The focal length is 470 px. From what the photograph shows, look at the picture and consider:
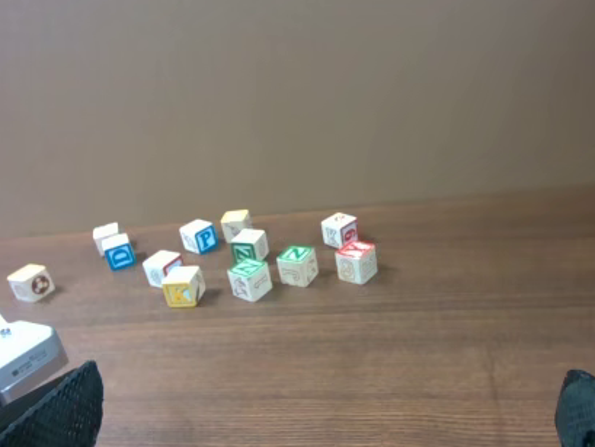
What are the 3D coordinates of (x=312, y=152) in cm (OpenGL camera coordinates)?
(2.0, 9.3, -61.7)

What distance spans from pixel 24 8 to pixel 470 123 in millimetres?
565

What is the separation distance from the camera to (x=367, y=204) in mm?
633

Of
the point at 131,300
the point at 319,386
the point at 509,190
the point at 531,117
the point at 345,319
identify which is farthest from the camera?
the point at 509,190

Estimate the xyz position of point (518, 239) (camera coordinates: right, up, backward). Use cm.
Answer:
(23.5, -1.7, -48.5)

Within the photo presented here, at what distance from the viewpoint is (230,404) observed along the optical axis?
0.353 metres

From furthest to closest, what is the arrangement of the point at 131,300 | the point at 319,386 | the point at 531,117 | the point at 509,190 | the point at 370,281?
the point at 509,190 > the point at 531,117 > the point at 131,300 > the point at 370,281 > the point at 319,386

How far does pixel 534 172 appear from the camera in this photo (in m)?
0.580

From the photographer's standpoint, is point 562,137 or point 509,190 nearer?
point 562,137

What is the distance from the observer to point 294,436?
0.316 meters

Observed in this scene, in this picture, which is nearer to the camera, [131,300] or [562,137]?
[131,300]

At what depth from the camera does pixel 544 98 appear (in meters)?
0.541

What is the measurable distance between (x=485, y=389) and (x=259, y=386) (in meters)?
0.165

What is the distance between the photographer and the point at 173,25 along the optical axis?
57.5 centimetres

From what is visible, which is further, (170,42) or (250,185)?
(250,185)

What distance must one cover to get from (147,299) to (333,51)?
0.352 m

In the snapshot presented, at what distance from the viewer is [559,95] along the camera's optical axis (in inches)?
21.13

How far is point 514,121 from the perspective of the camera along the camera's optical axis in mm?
559

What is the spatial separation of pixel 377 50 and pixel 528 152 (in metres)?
0.228

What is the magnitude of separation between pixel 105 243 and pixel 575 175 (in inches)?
23.24

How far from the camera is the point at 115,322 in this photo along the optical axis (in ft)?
1.575

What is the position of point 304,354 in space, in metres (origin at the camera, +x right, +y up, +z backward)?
(0.007, -0.107, -0.386)
